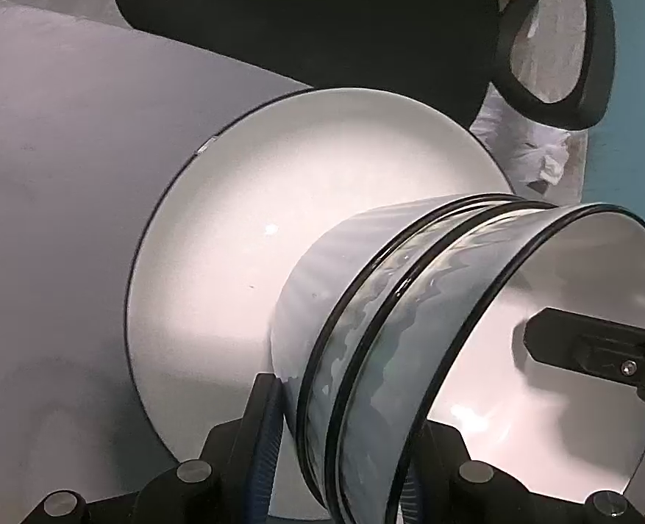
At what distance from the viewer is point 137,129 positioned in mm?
167

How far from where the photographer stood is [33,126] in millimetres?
148

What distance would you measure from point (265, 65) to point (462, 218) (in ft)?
1.241

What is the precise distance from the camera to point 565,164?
732 millimetres

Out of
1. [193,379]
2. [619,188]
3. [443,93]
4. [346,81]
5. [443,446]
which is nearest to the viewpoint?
[443,446]

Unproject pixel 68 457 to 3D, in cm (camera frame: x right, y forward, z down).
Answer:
(-11.2, 16.2, 8.5)

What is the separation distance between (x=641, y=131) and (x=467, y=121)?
36.4 cm

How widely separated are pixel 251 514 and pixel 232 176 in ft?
0.340

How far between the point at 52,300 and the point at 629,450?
0.713 feet

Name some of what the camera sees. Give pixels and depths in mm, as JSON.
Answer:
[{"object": "white plate", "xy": [224, 252], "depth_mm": 144}]

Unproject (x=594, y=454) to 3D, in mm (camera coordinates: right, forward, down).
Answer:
(90, 120, 64)

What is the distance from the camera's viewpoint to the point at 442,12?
48.2 centimetres

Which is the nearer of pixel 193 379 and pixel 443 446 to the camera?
pixel 443 446

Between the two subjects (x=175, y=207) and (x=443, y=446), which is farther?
(x=175, y=207)

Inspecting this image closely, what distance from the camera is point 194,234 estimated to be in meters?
0.139

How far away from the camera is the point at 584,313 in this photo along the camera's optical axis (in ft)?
0.426

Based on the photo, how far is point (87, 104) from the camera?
157 mm

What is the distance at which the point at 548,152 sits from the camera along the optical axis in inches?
27.23
